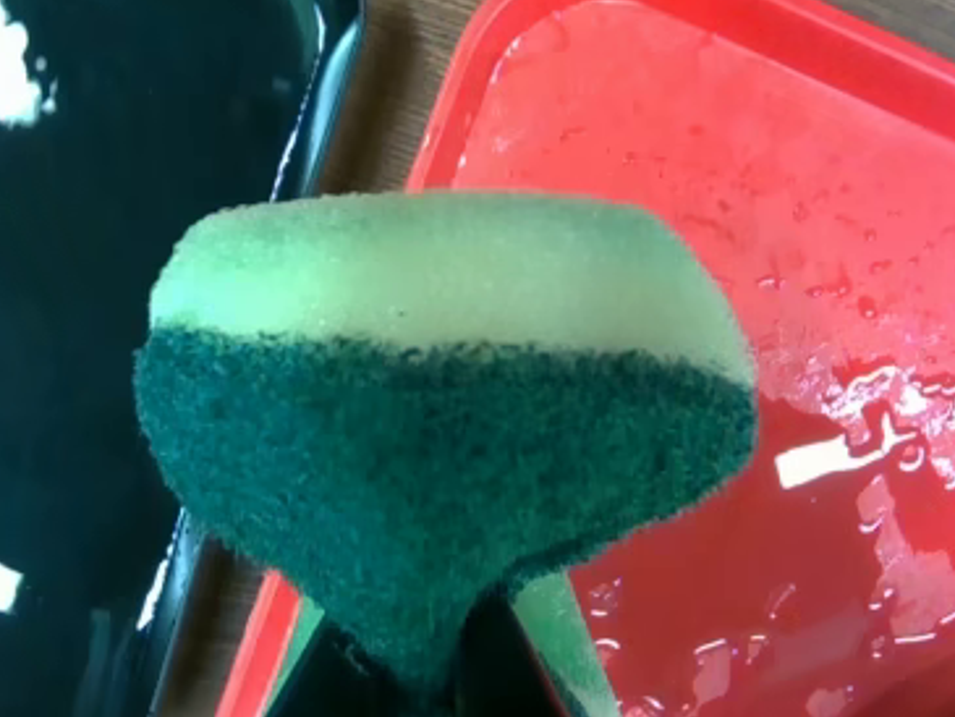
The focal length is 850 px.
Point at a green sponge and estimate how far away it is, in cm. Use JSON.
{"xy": [443, 380], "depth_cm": 7.1}
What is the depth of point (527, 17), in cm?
22.1
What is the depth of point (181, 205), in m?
0.225
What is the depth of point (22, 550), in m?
0.239
